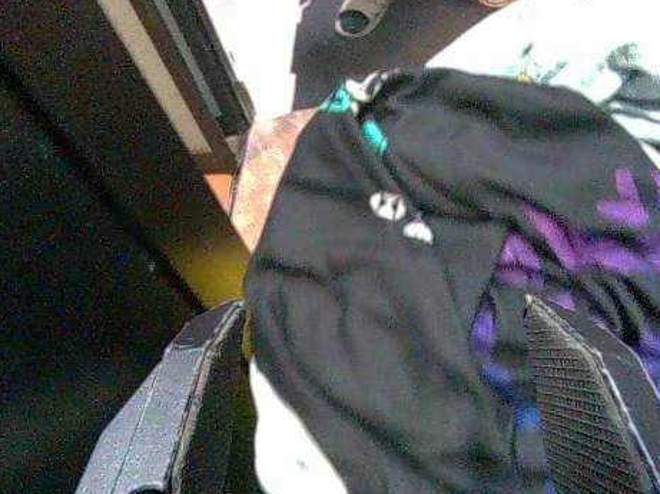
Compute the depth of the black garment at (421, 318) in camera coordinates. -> Approx. 24.0 cm.
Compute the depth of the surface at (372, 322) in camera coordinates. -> Approx. 24.9 cm.
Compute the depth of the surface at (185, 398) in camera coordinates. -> Approx. 8.1 cm.
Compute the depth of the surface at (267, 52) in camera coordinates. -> Approx. 134.4 cm.
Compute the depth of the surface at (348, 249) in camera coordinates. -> Approx. 27.4 cm.
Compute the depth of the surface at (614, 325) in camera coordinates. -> Approx. 22.4 cm.
